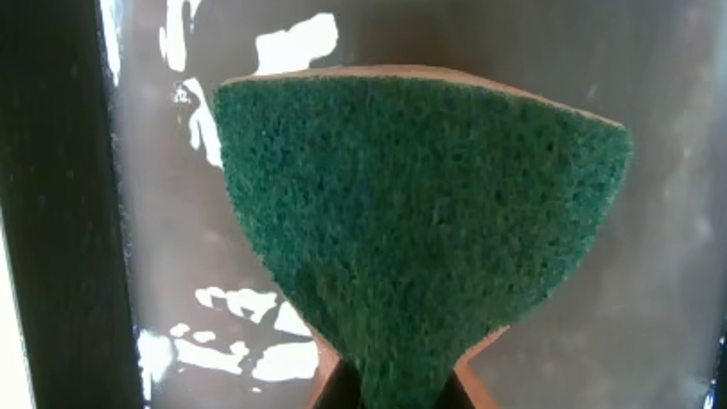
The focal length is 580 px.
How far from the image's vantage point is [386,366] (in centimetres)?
7.6

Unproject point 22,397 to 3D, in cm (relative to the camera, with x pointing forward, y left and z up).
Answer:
(18.2, 10.2, -5.8)

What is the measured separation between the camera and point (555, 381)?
0.580 feet

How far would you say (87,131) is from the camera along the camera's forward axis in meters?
0.148

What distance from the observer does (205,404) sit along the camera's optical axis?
0.612 feet

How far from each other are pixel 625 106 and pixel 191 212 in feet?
0.396

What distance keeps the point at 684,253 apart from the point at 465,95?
11.9 cm

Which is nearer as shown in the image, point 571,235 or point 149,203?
point 571,235

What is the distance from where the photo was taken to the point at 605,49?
0.470 ft

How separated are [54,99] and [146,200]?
38mm

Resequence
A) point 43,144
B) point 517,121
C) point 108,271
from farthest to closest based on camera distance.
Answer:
point 108,271 > point 43,144 > point 517,121

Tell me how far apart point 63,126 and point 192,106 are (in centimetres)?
3.1

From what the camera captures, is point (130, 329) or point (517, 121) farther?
point (130, 329)

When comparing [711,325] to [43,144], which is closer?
[43,144]

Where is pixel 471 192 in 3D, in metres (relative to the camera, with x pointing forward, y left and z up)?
(0.075, -0.014, 0.002)

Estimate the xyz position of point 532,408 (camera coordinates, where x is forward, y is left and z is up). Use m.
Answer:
(0.181, -0.052, -0.063)

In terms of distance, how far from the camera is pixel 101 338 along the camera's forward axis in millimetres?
163

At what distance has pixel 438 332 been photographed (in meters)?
0.076

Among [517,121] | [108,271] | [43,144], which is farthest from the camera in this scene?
[108,271]

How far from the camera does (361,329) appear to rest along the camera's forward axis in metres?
0.077

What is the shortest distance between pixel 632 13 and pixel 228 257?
0.126 meters

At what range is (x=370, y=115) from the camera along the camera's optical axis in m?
0.075

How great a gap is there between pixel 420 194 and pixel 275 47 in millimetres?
88
